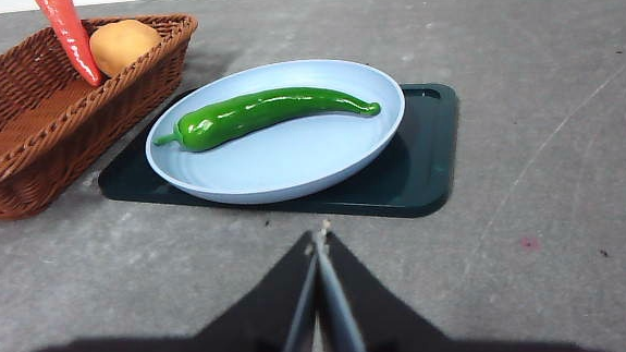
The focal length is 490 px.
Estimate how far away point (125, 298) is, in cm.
28.9
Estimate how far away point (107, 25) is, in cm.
49.2
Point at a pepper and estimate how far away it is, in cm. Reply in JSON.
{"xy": [220, 122], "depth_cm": 38.6}
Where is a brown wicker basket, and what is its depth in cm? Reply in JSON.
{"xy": [8, 101], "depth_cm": 48.7}
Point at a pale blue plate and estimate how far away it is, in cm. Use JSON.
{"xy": [289, 160], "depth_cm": 36.8}
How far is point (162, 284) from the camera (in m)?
0.293
